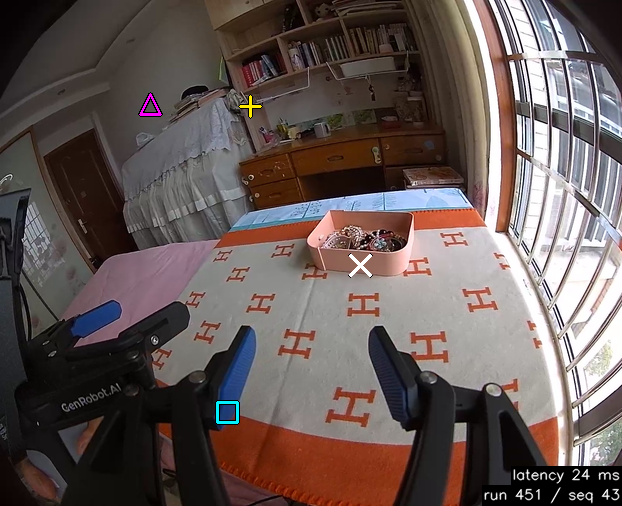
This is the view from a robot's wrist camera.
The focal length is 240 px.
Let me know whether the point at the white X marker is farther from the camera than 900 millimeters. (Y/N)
N
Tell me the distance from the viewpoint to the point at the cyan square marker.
approx. 71 millimeters
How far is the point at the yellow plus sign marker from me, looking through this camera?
approx. 1260 millimeters
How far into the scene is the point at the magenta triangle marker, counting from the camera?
approx. 1389 millimeters
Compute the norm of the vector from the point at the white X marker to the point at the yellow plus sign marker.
approx. 1460 millimeters
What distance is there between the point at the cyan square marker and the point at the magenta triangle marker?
approx. 2487 millimeters
